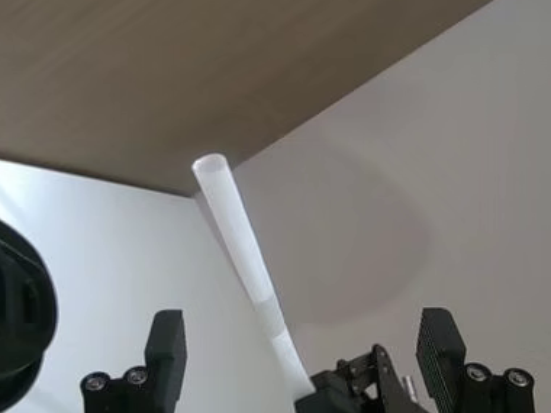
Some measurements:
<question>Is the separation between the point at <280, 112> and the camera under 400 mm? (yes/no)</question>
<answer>no</answer>
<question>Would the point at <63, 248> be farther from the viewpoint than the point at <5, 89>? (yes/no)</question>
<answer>yes</answer>
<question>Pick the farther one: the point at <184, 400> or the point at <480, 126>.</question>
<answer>point at <480, 126></answer>
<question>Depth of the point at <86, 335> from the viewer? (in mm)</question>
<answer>430</answer>
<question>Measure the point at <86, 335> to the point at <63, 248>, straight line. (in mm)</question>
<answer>79</answer>
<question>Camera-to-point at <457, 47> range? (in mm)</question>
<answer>702</answer>
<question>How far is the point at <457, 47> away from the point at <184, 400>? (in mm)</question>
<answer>518</answer>
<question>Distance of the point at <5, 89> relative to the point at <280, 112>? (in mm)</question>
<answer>364</answer>
